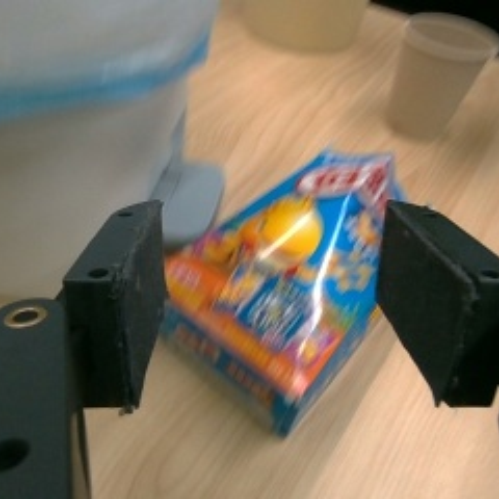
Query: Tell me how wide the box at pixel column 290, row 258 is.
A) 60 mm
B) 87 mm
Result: B
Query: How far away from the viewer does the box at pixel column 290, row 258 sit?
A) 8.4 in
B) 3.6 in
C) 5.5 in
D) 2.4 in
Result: A
